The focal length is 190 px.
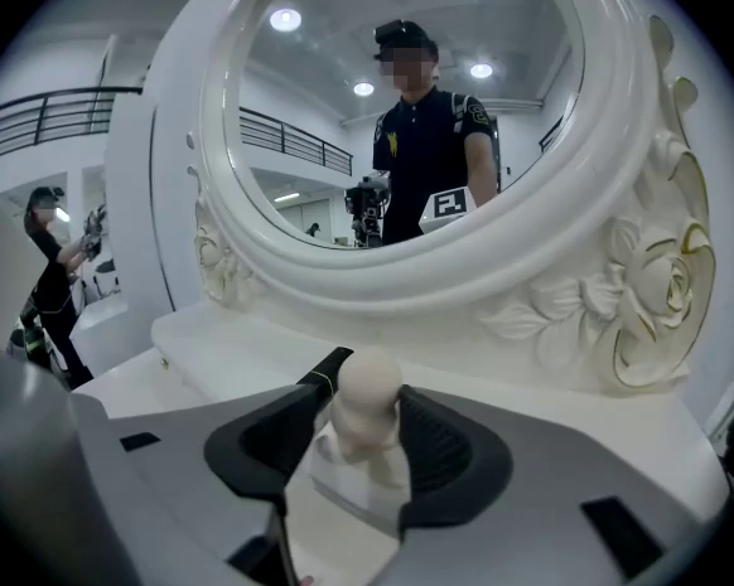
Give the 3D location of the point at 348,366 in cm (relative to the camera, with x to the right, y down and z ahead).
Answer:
(-1.0, 4.1, 10.3)

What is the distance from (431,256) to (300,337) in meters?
0.173

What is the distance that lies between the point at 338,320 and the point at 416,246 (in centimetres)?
10.9

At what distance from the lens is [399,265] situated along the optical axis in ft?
0.400

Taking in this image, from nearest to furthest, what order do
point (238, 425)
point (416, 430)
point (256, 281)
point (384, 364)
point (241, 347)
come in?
point (238, 425) → point (416, 430) → point (384, 364) → point (241, 347) → point (256, 281)

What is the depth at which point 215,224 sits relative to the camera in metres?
0.236

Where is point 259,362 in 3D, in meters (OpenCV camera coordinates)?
(-0.108, 0.070, 0.170)

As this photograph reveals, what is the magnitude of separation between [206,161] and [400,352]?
371mm

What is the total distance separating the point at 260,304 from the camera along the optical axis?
0.245m

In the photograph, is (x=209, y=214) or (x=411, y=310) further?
(x=209, y=214)

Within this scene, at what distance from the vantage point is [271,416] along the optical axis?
0.066 metres

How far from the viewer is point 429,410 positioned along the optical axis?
7.7 centimetres

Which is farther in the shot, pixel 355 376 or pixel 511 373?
pixel 511 373

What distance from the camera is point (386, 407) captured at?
3.93 inches

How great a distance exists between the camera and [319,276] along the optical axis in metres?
0.155

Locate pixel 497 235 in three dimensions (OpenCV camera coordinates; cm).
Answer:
(7.0, -3.1, 9.0)

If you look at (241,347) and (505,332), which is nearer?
(505,332)

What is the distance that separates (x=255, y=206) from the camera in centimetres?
21.5

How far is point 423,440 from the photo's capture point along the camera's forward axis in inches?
3.05

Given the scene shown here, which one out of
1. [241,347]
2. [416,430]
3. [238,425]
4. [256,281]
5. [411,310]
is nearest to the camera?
[238,425]

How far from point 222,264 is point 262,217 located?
120mm

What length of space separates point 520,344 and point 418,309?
0.265ft

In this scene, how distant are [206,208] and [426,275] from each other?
33.8cm
